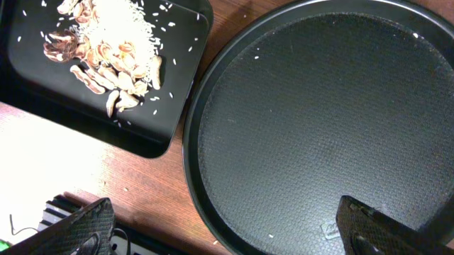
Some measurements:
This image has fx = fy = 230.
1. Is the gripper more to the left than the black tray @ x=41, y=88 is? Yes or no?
No
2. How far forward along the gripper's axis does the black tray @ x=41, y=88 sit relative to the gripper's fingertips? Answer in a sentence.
Measured along the approach axis, the fingertips are short of the black tray @ x=41, y=88 by 0.221 m.
